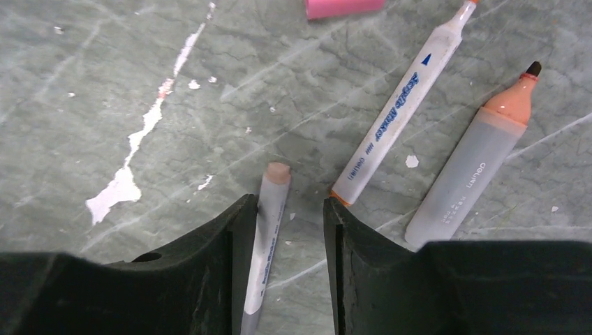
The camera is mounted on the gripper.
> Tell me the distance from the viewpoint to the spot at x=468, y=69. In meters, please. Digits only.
0.14
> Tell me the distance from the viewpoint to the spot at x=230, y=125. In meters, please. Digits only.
0.14
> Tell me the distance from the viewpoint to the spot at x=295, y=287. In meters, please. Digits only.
0.18
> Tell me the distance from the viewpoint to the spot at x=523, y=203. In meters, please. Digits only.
0.17
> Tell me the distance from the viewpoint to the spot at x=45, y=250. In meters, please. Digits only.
0.16
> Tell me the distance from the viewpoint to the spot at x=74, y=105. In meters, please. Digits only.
0.13
